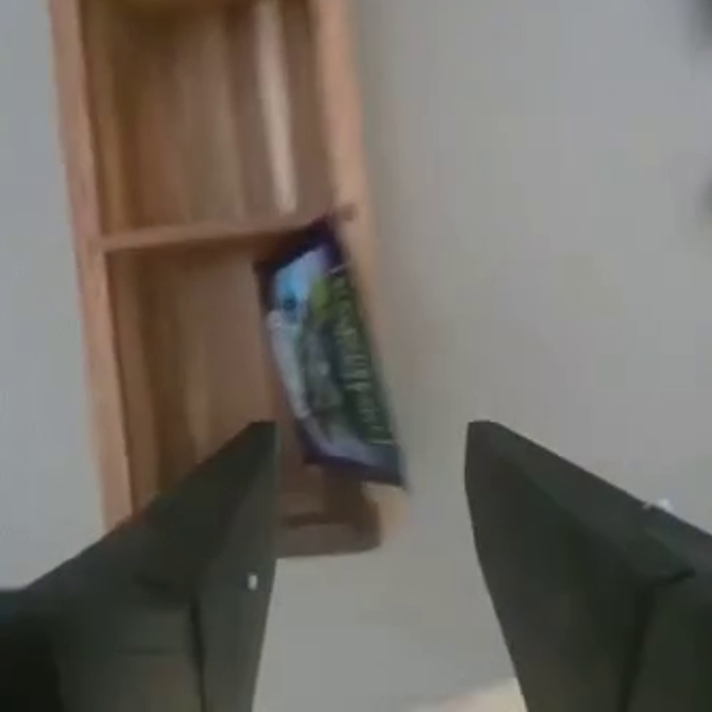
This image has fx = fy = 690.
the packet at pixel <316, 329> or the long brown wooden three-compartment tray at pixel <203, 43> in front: packet
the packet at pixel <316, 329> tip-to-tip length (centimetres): 6.3
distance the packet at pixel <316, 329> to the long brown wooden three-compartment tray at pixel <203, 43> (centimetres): 10.9
